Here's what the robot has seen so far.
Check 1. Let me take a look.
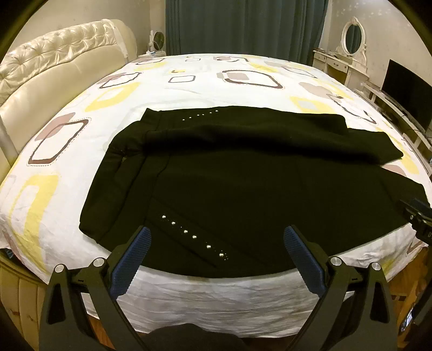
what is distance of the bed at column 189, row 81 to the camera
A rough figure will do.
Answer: About 22 in.
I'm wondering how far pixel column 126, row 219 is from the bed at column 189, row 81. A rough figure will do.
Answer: About 23 in.
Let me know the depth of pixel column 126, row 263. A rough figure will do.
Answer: About 3 in.
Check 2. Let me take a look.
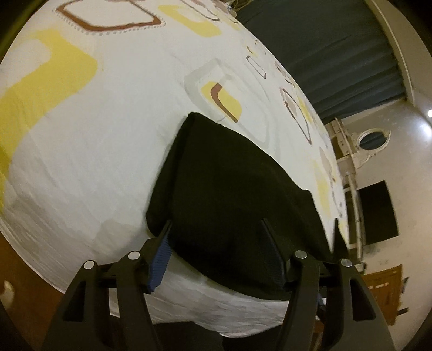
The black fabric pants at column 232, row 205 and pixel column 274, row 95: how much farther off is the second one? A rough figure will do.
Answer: About 13 in.
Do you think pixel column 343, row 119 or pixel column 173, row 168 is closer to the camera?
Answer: Pixel column 173, row 168.
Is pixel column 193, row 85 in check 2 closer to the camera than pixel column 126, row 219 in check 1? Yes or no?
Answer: No.
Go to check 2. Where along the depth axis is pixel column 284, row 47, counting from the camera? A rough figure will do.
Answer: About 75 in.
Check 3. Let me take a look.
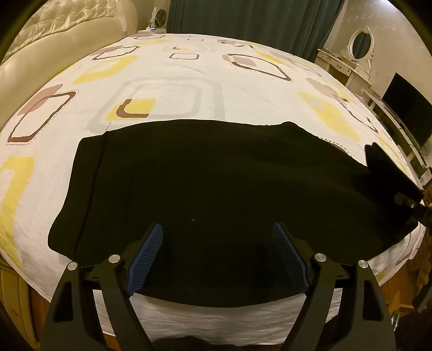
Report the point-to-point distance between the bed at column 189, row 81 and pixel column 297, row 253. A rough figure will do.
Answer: About 16 in.
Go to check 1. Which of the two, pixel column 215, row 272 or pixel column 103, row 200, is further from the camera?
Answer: Pixel column 103, row 200.
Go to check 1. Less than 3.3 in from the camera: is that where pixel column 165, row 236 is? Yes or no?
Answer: No.
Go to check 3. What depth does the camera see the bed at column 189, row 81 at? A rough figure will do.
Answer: About 14 in.
